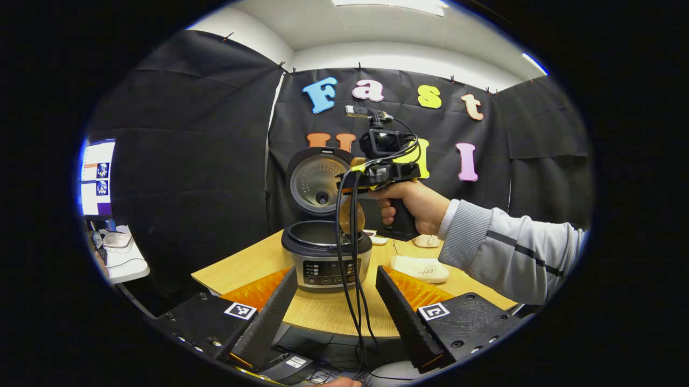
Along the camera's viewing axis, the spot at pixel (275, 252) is 0.548 meters out.
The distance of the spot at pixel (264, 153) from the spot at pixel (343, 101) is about 0.667 meters.
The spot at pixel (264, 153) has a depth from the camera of 1.054 meters.
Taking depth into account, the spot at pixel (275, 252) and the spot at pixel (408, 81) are 1.405 meters apart.
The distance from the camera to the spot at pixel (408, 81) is 0.910 meters.
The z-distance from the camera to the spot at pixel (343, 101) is 1.008 meters.
